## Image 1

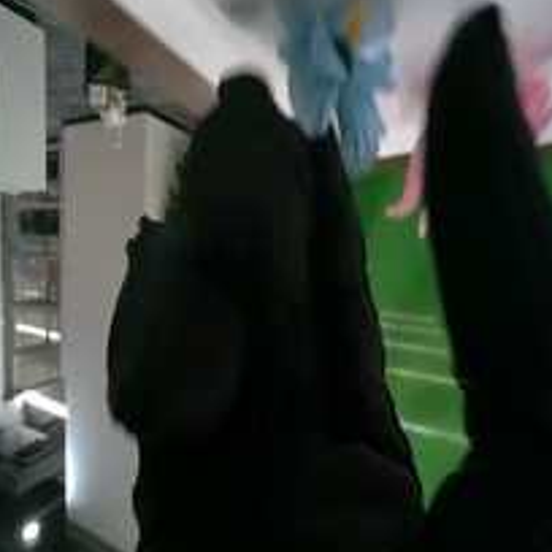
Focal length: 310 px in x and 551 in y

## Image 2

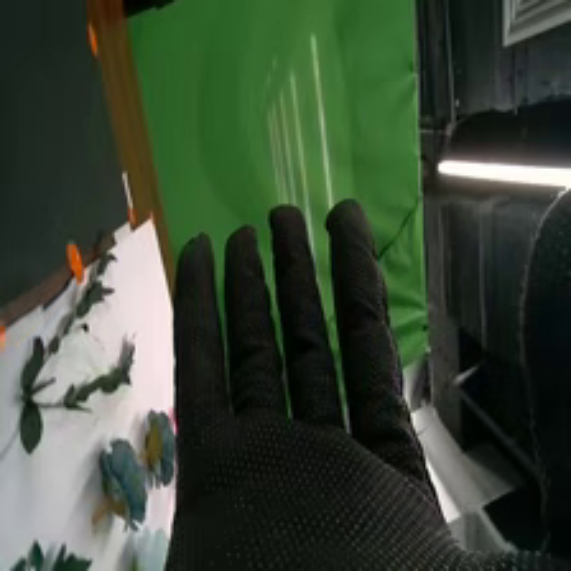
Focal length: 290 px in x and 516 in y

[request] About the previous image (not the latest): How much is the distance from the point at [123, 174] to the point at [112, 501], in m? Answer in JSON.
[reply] {"result_m": 1.58}
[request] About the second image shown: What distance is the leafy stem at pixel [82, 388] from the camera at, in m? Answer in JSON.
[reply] {"result_m": 0.21}
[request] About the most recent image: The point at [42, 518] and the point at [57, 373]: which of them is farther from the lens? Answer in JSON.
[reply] {"result": "point at [57, 373]"}
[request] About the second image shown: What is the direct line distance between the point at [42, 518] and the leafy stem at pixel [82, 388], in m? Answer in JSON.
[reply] {"result_m": 0.06}
